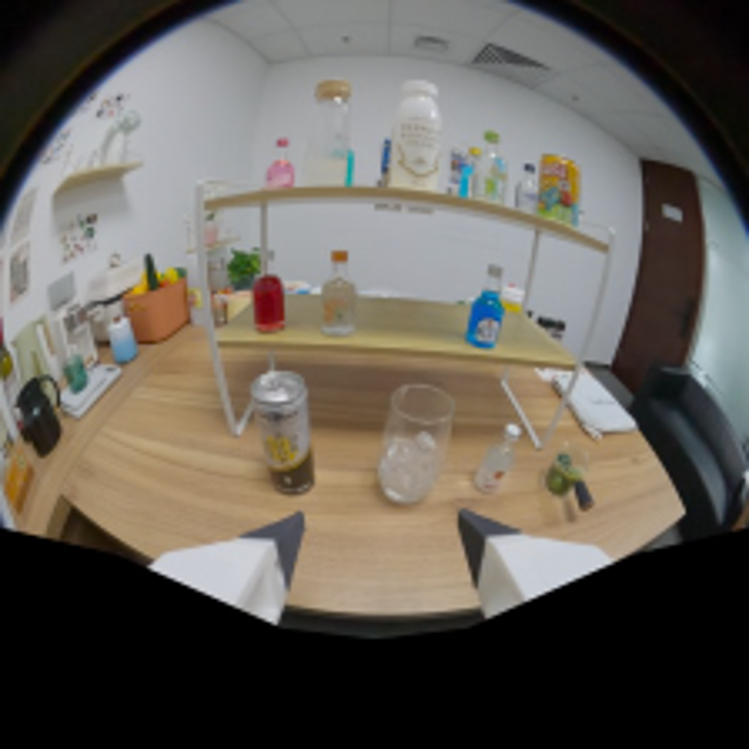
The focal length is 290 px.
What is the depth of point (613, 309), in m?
2.071
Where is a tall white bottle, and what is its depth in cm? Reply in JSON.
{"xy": [416, 132], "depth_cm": 20.8}
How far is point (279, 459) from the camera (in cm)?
28.7
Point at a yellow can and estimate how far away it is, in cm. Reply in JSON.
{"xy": [556, 175], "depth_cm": 21.8}
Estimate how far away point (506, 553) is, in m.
0.079
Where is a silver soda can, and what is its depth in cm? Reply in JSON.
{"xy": [279, 399], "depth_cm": 25.5}
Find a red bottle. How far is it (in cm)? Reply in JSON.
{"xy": [265, 289], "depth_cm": 30.8}
